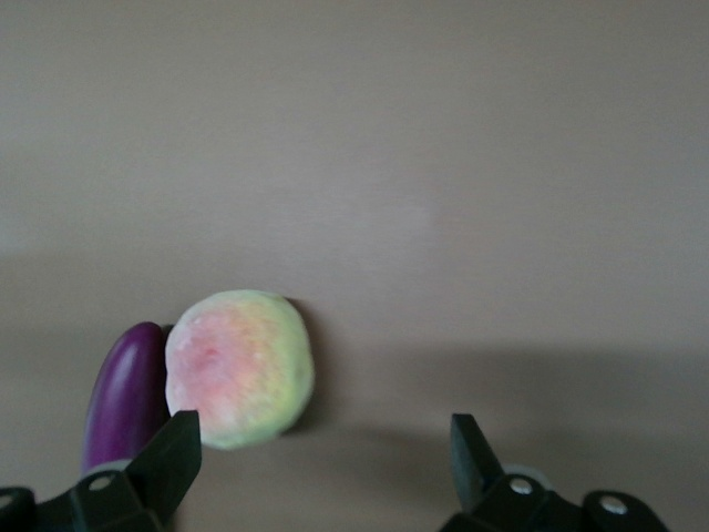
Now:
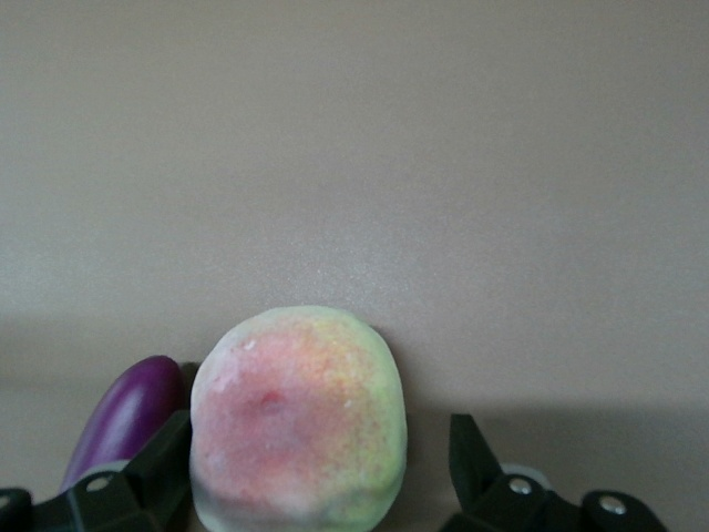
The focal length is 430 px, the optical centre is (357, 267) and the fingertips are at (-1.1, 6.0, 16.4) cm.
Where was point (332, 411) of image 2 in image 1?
[247, 360]
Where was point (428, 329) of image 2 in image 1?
[333, 300]
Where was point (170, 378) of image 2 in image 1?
[153, 337]
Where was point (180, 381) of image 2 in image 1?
[161, 338]
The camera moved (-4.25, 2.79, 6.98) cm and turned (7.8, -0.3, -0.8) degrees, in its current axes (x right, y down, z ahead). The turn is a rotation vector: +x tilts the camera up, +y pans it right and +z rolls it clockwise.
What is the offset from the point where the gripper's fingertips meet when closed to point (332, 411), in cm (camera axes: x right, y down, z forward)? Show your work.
In image 1: (247, 360)
Lens distortion: small
Corrected for the turn = (247, 360) rotated by (-7.8, 0.3, 0.8) degrees = (243, 422)
Shift in x = 243 - 332 = -89 px
Pixels from centre = 243 - 357 = -114 px
Depth = (focal length * move right - pixels from centre * move ahead) / shift = (430 * (-4.25) - (-114) * 6.98) / (-89) = (-1827.5 - (-795.72)) / (-89) = -1031.78 / (-89) = 11.6 cm
Right of the camera = (x - centre x) * depth / focal length = (332 - 357) * 11.6 / 430 = -0.7 cm
Down from the camera = (y - centre y) * depth / focal length = (411 - 267) * 11.6 / 430 = 3.9 cm
From the fingertips = (right, down, depth) - fingertips = (-0.7, 3.9, 11.6) - (-1.1, 6.0, 16.4) = (0.4, -2.1, -4.8) cm
Is that point where the fingertips would close? no
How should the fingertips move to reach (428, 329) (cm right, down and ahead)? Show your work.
In image 1: (333, 300)
Lens distortion: small
Corrected for the turn = (333, 300) rotated by (-7.8, 0.3, 0.8) degrees = (334, 360)
Shift in x = 334 - 428 = -94 px
Pixels from centre = 334 - 357 = -23 px
Depth = (focal length * move right - pixels from centre * move ahead) / shift = (430 * (-4.25) - (-23) * 6.98) / (-94) = (-1827.5 - (-160.54)) / (-94) = -1666.96 / (-94) = 17.7 cm
Right of the camera = (x - centre x) * depth / focal length = (428 - 357) * 17.7 / 430 = 2.9 cm
Down from the camera = (y - centre y) * depth / focal length = (329 - 267) * 17.7 / 430 = 2.6 cm
From the fingertips = (right, down, depth) - fingertips = (2.9, 2.6, 17.7) - (-1.1, 6.0, 16.4) = (4.0, -3.4, 1.3) cm
Is that point where the fingertips would close? no
